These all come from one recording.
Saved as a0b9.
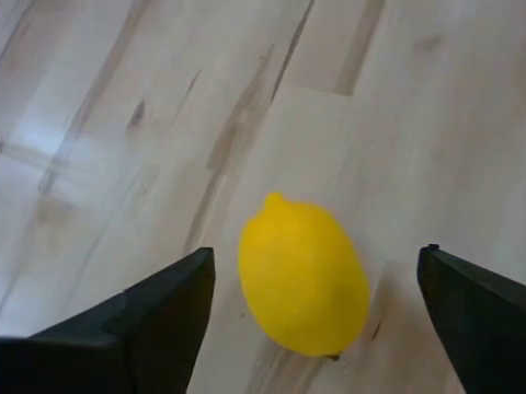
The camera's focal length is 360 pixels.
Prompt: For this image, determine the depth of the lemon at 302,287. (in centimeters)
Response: 12.8 cm

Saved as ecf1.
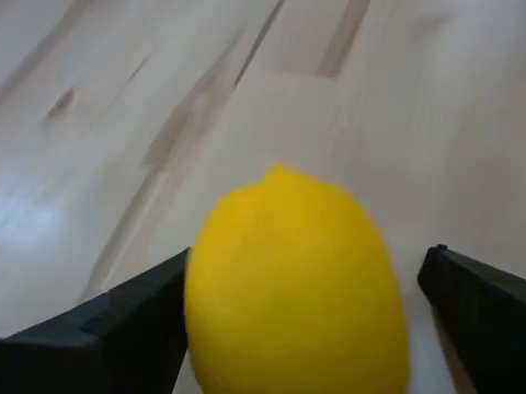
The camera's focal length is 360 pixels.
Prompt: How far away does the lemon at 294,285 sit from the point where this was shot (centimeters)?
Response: 7.0 cm

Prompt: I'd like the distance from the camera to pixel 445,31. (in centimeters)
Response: 15.1 cm

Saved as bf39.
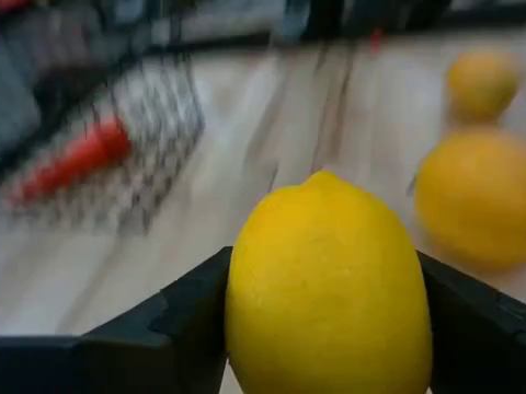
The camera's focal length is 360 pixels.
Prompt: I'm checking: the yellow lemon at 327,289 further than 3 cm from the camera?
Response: yes

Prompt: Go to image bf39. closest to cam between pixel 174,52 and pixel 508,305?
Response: pixel 508,305

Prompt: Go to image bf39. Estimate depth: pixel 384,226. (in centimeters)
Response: 7.9 cm

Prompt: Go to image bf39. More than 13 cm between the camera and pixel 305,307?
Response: no

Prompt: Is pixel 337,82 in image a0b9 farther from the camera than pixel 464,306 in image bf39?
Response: yes

